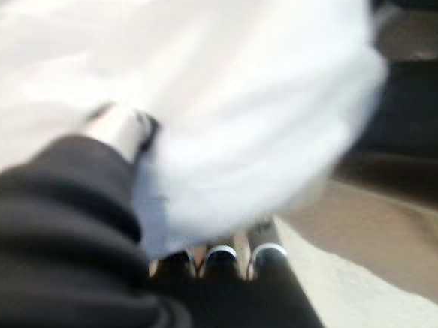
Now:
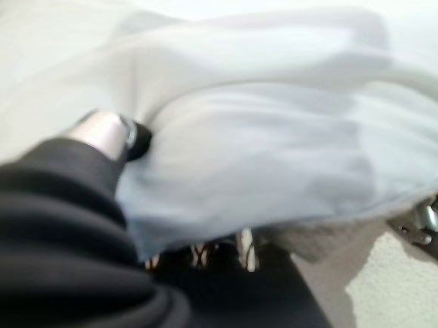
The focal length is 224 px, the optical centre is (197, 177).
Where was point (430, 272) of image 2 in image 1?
[431, 308]
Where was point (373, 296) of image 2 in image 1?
[366, 323]
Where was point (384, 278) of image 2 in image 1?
[380, 307]
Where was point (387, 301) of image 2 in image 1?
out of view
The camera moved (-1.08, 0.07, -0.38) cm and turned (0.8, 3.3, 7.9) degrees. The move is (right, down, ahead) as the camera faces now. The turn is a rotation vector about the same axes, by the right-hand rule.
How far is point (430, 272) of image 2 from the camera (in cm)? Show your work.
Match in image 1: (431, 308)
Lens distortion: too large to triangulate
Depth by eye ≈ 26.1 cm
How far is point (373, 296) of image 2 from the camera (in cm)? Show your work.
Match in image 1: (366, 323)
Lens distortion: small
Without the rotation = (366, 323) rotated by (-0.8, -3.3, -7.9) degrees = (366, 298)
Shift in x = 366 - 373 = -7 px, too small to triangulate
Depth by eye ≈ 25.9 cm
